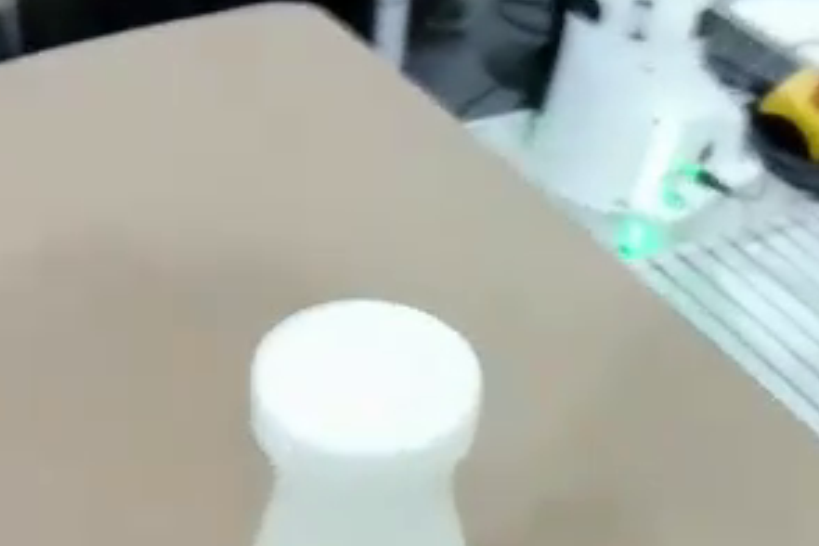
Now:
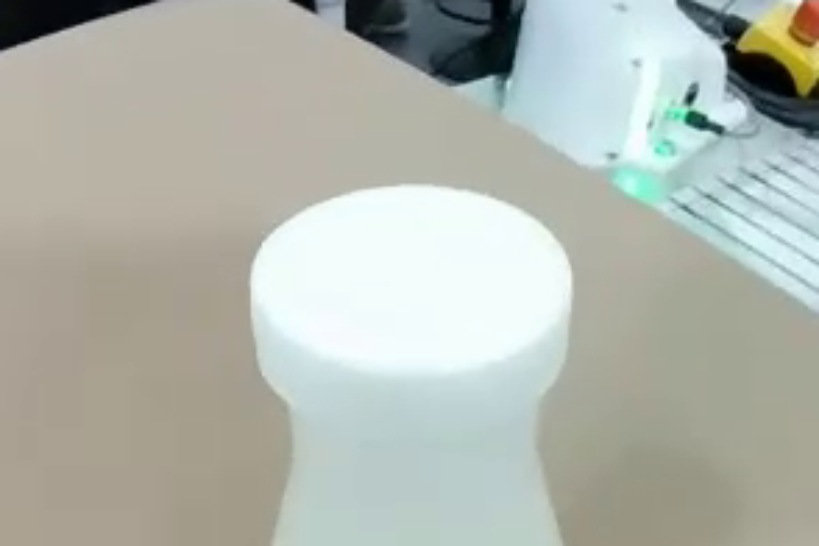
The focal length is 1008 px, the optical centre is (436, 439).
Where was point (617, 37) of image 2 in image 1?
[640, 95]
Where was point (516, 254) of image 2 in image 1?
[438, 372]
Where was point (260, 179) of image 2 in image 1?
[294, 205]
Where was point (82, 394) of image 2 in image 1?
[120, 384]
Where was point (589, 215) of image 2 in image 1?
[576, 273]
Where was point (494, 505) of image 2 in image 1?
[405, 540]
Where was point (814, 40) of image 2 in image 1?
out of view
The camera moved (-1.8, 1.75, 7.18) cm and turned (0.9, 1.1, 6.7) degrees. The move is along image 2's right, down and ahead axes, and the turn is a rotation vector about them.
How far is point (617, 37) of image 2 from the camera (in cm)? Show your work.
In image 1: (640, 95)
Lens distortion: too large to triangulate
Estimated depth ≈ 69.0 cm
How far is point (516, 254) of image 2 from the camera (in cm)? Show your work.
In image 1: (438, 372)
Lens distortion: small
With the camera's turn undone = (438, 372) rotated by (-0.9, -1.1, -6.7) degrees = (412, 389)
Disparity in y = 389 - 254 = 135 px
Pixels from centre = 389 - 439 = -50 px
Depth = (focal length · move down - pixels from centre · move ahead) / disparity = (1008 · 1.75 - (-50) · 7.18) / 135 = (1764 - (-359)) / 135 = 2123 / 135 = 15.7 cm
